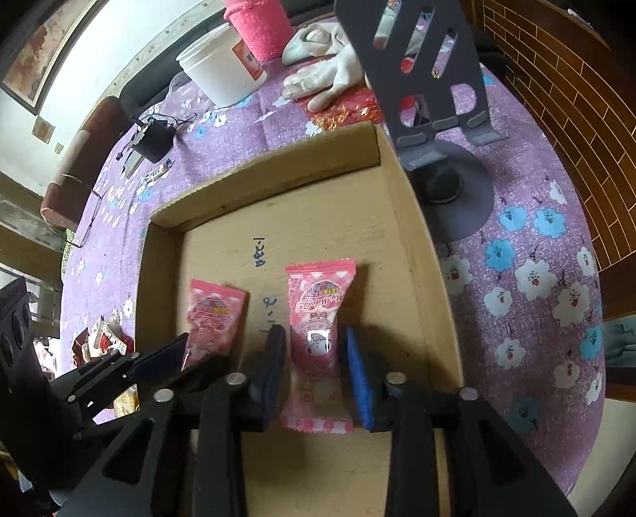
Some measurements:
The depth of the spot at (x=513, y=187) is 10.9 cm.
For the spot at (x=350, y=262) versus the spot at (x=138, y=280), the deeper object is the spot at (x=138, y=280).
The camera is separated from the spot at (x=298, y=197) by 17.1 cm.
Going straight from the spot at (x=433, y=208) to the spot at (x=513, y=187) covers 5.9 cm.
